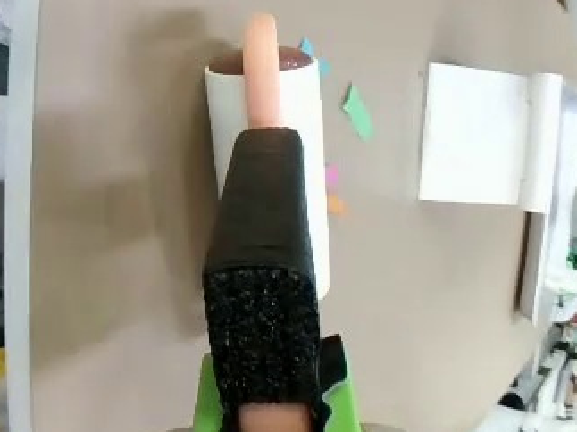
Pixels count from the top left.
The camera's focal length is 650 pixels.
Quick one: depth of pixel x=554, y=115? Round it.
That's 47 centimetres.
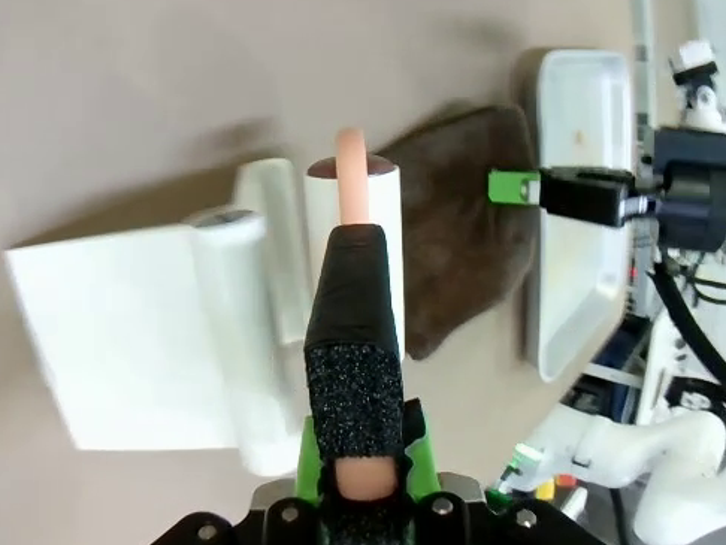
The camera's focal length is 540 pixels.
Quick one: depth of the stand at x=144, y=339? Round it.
That's 20 centimetres.
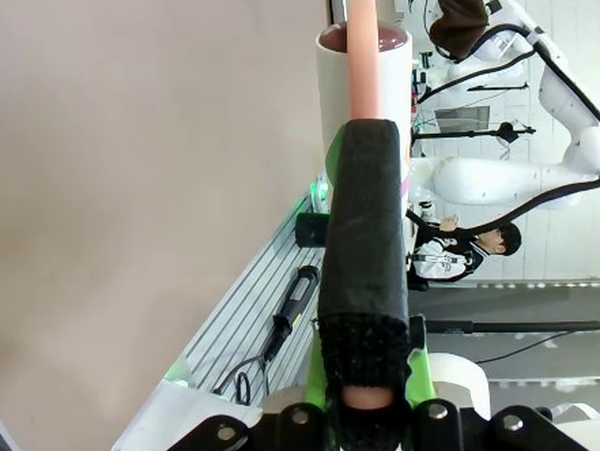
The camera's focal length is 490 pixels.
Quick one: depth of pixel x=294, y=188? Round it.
That's 66 centimetres.
